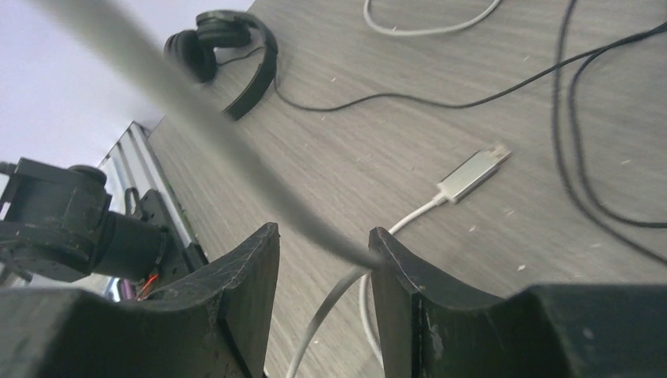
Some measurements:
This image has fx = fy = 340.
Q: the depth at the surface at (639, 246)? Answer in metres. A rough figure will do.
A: 0.16 m
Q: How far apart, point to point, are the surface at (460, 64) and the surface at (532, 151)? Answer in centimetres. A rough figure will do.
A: 9 cm
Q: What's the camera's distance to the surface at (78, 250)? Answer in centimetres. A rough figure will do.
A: 28 cm
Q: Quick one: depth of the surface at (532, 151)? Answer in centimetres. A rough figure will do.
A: 21 cm
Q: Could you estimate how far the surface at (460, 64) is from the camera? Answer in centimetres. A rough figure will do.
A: 26 cm
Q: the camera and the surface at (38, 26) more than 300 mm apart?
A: yes
